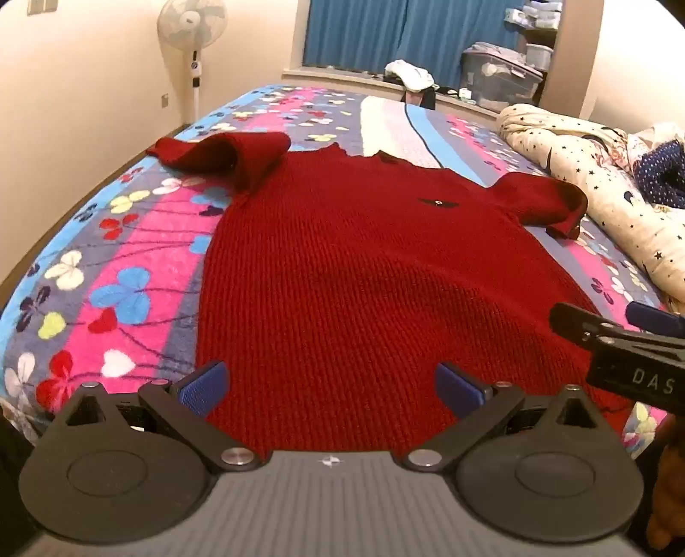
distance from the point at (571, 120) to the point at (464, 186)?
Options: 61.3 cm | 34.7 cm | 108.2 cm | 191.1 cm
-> 108.2 cm
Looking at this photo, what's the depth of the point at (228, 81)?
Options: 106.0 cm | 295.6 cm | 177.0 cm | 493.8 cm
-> 177.0 cm
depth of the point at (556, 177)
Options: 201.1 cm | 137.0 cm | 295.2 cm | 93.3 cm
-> 93.3 cm
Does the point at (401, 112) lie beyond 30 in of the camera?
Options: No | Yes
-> Yes
